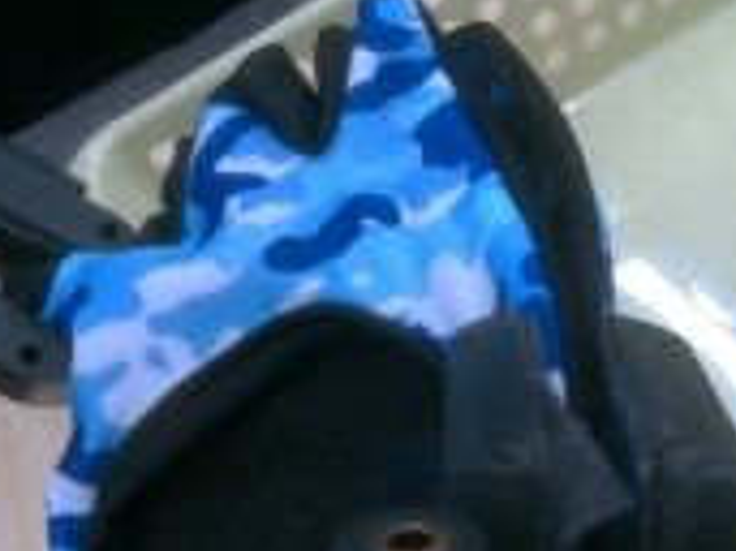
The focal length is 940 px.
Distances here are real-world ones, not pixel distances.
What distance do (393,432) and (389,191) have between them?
0.026 m

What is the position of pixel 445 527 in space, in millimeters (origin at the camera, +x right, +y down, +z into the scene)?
(6, 19, 71)

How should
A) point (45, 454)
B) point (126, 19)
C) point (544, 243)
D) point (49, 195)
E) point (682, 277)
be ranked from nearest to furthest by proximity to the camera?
point (544, 243), point (49, 195), point (682, 277), point (45, 454), point (126, 19)

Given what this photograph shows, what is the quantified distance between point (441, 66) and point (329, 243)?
25mm

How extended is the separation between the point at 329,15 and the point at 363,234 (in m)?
0.186

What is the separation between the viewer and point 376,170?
0.341ft

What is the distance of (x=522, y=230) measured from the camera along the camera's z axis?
0.317ft

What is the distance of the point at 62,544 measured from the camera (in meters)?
0.101

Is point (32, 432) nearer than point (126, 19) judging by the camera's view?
Yes

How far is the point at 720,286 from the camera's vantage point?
26.3cm

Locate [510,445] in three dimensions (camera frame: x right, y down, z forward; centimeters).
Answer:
(1.2, 1.4, 7.5)

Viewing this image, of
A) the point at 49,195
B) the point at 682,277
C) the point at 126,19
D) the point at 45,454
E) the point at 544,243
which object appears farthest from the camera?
the point at 126,19

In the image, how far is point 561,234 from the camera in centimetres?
10.0

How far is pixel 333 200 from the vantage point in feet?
0.338

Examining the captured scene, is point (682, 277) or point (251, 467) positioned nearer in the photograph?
point (251, 467)

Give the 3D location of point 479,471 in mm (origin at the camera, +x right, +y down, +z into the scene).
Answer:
(9, 16, 73)

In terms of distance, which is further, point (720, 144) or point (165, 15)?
point (165, 15)

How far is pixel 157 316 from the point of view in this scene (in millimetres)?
103

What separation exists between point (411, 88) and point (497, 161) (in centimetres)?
1.4

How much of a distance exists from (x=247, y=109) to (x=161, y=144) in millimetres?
166

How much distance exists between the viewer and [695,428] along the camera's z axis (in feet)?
0.254

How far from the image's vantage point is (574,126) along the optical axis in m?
0.314

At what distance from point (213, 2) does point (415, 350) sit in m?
0.409
